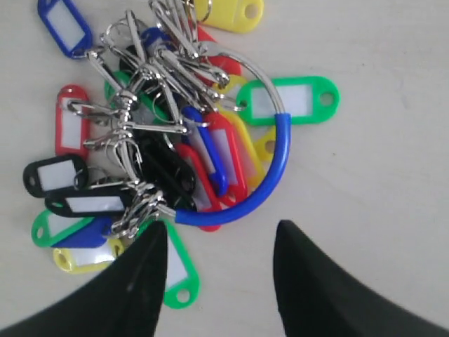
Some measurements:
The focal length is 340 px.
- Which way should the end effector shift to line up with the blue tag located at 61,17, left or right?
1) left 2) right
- 1) left
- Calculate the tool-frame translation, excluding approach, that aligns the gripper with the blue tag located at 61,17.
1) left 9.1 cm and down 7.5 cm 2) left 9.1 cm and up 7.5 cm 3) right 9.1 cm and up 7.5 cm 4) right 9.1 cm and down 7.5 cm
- 2) left 9.1 cm and up 7.5 cm
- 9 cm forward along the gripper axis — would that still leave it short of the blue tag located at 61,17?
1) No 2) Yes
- 2) Yes
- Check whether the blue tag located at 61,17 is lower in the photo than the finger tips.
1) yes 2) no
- 2) no
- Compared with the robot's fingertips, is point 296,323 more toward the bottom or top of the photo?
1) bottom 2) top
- 1) bottom
